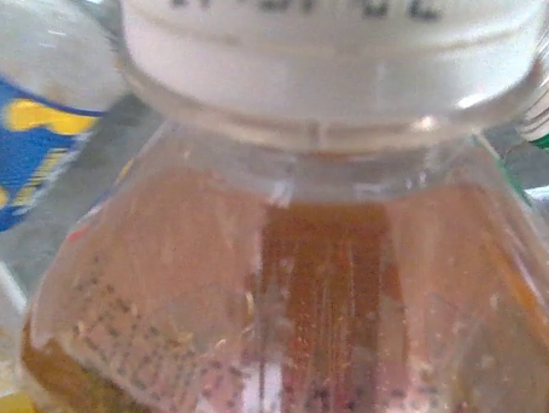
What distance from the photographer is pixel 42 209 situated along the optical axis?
238 mm

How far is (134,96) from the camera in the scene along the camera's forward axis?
0.192 m

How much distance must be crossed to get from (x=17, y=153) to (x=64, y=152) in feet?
0.048

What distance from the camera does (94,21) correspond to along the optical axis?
0.452 ft

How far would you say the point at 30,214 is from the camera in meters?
0.242

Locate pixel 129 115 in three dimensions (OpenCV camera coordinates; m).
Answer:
(-0.060, -0.038, 0.200)

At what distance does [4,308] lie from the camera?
337 mm

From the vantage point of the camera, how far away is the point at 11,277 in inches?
10.60

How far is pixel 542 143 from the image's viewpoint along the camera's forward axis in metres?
0.123

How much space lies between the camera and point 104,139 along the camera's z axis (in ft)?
0.685

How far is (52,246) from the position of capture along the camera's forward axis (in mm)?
249

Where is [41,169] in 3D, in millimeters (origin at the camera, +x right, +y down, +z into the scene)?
(-81, -13, 169)

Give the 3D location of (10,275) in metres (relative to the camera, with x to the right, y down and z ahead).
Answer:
(-0.146, 0.038, 0.269)
